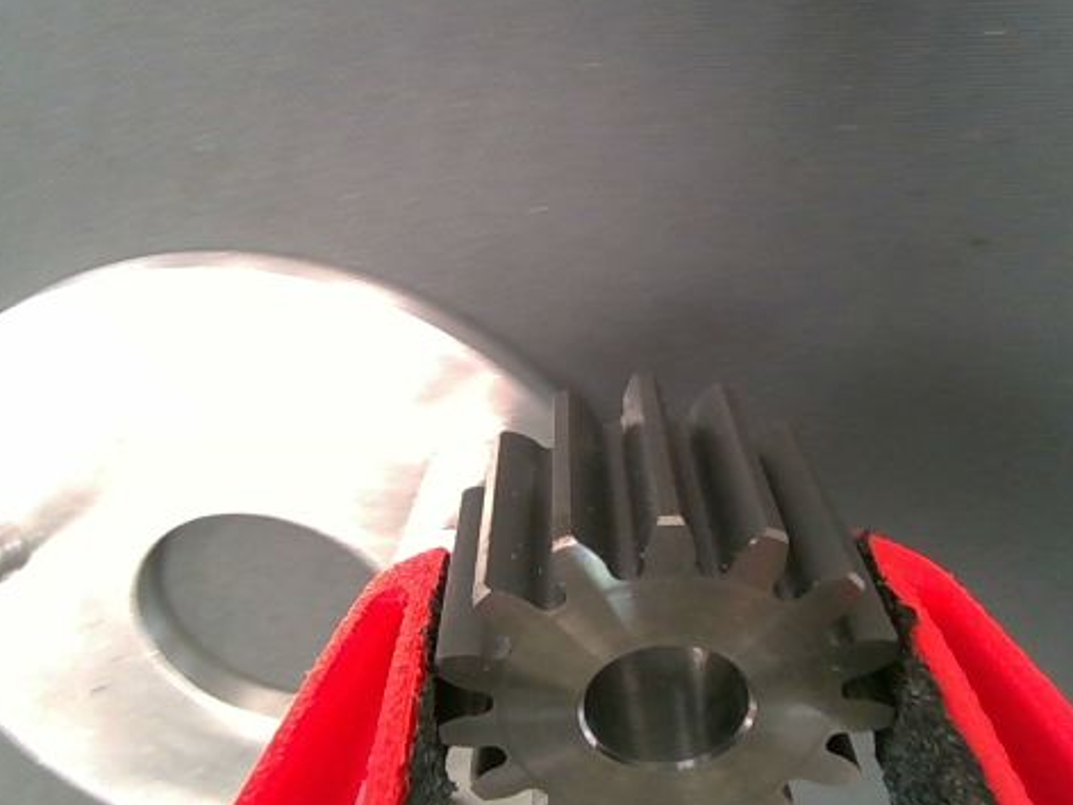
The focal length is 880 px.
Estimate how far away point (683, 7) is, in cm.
11.1
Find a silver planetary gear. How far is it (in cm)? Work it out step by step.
Pixel: (664, 615)
Edge pixels: (445, 587), (895, 651)
Apparent span = √((895 − 445)² + (651 − 587)²) = 455 px
Actual span ≈ 4.1 cm
Depth = focal length × actual span ÷ apparent span = 880 × 4.1 ÷ 455 = 7.9 cm
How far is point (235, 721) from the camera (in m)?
0.170
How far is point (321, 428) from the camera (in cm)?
13.7
